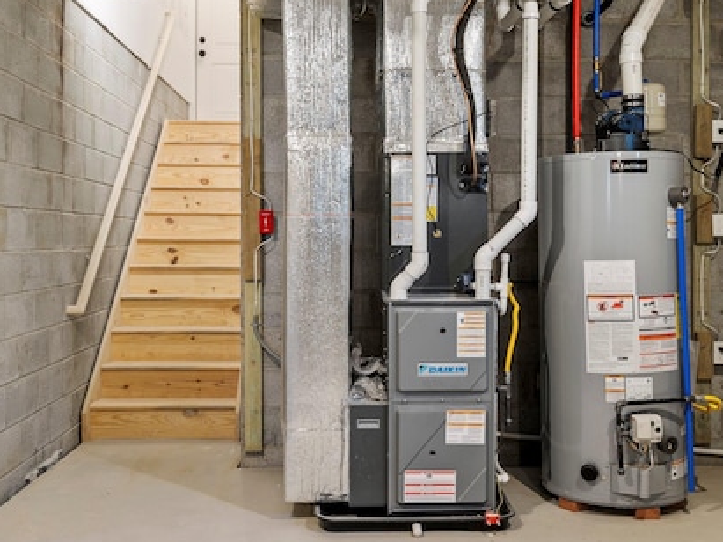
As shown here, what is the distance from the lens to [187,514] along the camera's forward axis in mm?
2857

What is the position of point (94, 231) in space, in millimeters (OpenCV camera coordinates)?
(-1439, -210, 4158)

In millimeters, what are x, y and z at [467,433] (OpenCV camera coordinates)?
(379, 585, 2696)

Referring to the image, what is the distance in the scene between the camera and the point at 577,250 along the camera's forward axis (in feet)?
9.46

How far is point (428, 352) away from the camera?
2686 millimetres

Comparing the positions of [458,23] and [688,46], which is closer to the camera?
[458,23]

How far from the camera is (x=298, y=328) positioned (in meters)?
2.79

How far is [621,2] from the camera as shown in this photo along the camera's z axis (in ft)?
11.5

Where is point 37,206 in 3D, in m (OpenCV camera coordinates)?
(-1.42, -0.28, 3.41)

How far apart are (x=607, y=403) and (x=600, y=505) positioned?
1.32 ft

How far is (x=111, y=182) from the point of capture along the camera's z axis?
4.48 metres

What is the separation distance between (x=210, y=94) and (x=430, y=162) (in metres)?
4.21

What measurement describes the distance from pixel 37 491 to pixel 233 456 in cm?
87

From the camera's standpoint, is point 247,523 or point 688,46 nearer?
point 247,523

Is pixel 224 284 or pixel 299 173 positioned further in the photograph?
pixel 224 284

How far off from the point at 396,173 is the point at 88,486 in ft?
5.99

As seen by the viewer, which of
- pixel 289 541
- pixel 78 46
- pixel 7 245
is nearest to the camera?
pixel 289 541

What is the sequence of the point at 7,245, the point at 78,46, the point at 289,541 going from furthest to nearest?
the point at 78,46 > the point at 7,245 > the point at 289,541

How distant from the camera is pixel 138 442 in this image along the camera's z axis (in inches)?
153

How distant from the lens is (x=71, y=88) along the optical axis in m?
3.91

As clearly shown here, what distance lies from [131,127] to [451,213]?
2.79 m

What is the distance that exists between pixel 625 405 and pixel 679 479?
37 cm

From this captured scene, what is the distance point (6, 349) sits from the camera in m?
3.06
